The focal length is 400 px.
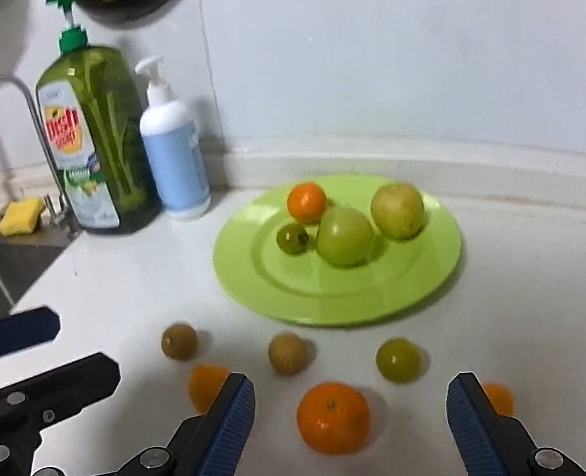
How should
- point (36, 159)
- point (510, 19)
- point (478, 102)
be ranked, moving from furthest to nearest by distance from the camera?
point (36, 159)
point (478, 102)
point (510, 19)

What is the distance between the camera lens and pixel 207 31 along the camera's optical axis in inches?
15.91

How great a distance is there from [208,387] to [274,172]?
0.985ft

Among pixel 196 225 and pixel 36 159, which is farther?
pixel 36 159

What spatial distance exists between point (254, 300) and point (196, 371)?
80mm

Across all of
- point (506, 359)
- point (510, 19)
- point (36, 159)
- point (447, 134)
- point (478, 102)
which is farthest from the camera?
point (36, 159)

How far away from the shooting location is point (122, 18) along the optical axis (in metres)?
0.40

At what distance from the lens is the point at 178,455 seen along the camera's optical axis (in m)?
0.08

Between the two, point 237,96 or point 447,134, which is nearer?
point 447,134

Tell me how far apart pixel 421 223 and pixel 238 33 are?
0.28 metres

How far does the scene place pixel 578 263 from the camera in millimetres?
299

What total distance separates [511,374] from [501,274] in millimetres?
108

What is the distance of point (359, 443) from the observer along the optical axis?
7.53 inches

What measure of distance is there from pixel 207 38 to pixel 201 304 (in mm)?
296

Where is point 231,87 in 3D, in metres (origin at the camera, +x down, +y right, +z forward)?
(-0.176, -0.075, 0.439)

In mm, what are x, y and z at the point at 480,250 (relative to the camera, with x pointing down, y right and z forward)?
(10, 171, 335)

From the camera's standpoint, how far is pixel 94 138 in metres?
0.38

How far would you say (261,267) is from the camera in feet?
1.13

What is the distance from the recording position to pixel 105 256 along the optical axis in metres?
0.42

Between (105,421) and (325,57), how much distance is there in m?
0.39

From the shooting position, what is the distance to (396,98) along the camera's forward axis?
393 millimetres

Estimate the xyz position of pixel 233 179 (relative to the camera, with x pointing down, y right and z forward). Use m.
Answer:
(-0.074, -0.076, 0.495)
